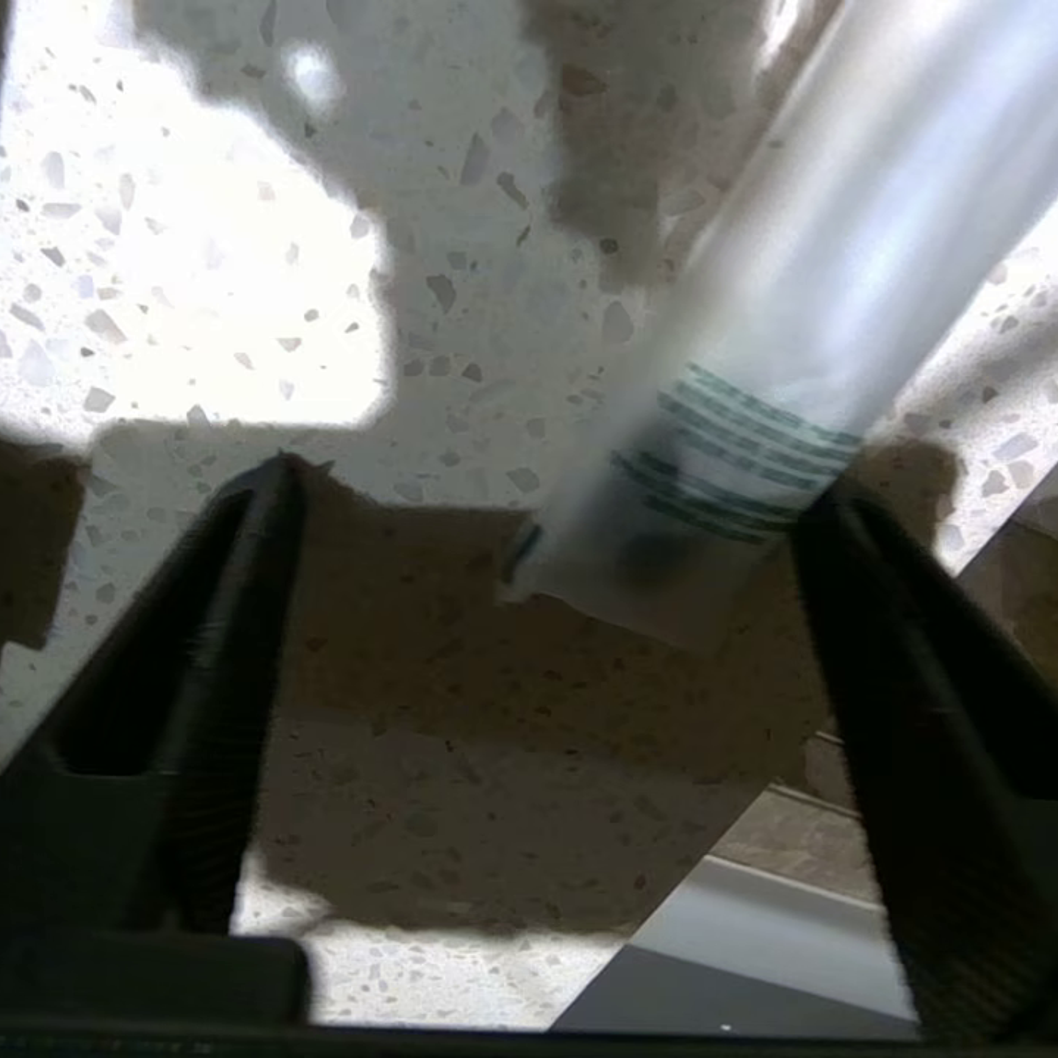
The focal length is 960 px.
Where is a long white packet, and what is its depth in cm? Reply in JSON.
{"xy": [961, 97], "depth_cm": 8.8}
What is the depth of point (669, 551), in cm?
11.5
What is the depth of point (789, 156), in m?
0.096
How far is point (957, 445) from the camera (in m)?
0.117
